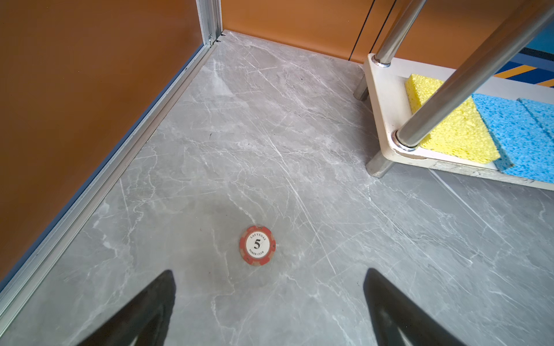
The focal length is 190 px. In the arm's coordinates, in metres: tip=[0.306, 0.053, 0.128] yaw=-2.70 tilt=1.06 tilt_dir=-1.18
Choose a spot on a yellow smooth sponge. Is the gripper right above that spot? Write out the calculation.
Yellow smooth sponge: pixel (460, 137)
Going straight down, the gripper lands at: (255, 296)
Error right in the picture ≈ 0.218 m
Error up in the picture ≈ 0.137 m
Picture right, in the arm's axes = (cos(yaw), sin(yaw)) = (cos(-2.70), sin(-2.70)) = (-0.904, -0.427)
Picture up, in the arm's axes = (-sin(yaw), cos(yaw)) = (0.427, -0.904)
Move = error right * picture right + error up * picture up = 0.218 * (-0.904, -0.427) + 0.137 * (0.427, -0.904) = (-0.139, -0.217) m
New position = tip + move = (0.306, 0.053) + (-0.139, -0.217) = (0.167, -0.164) m
Distance to move = sqrt((-0.139)^2 + (-0.217)^2) = 0.258 m
Lined up (within 0.02 m)? 0.258 >= 0.02, so no
